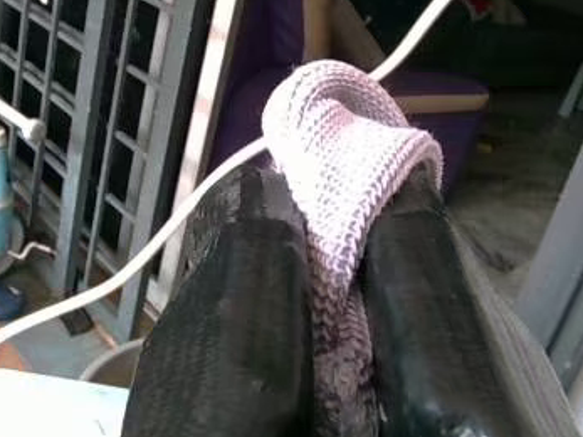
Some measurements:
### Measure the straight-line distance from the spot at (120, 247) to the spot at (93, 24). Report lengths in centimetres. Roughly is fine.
Straight line: 46 cm.

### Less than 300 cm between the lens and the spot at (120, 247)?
yep

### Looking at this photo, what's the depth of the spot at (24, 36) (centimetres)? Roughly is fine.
About 140 cm.

